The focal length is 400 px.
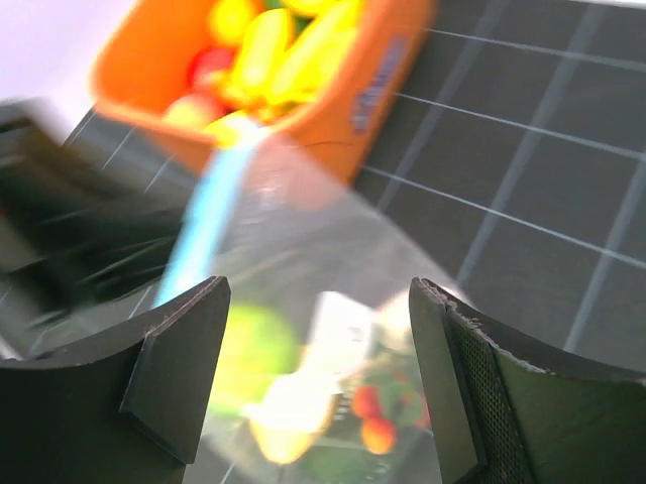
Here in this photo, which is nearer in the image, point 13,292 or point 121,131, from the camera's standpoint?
point 13,292

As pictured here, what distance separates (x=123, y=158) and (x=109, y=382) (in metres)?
0.59

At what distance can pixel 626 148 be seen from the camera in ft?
1.26

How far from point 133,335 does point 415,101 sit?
45.9 centimetres

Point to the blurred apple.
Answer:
(252, 348)

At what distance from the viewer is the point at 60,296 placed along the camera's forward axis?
0.20 m

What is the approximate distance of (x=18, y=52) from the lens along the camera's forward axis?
57.8 cm

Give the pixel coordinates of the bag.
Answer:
[333, 242]

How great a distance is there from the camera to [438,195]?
42.0 cm

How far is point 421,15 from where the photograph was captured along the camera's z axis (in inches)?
17.20

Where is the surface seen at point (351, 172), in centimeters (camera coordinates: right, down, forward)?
(3.0, -7.5, 43.1)

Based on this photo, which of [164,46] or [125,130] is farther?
[125,130]

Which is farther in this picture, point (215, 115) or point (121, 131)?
point (121, 131)

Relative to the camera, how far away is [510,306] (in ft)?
1.18

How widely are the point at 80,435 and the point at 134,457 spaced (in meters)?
0.02

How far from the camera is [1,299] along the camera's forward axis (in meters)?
0.18

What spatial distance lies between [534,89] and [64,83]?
69.4cm

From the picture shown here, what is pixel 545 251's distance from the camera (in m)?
0.37

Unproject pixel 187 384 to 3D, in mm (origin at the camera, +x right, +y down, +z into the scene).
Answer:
(-37, 39, 106)
